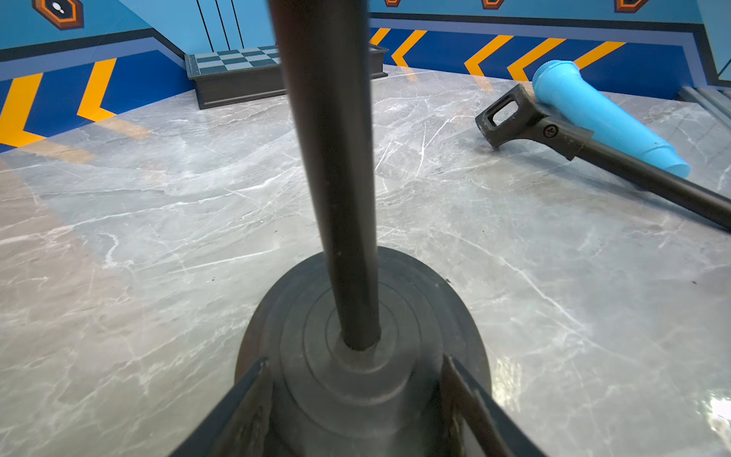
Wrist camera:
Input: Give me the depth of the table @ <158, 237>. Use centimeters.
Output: 18.4cm
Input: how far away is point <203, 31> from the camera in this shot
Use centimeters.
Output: 45.6cm
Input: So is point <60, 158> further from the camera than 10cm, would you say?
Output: yes
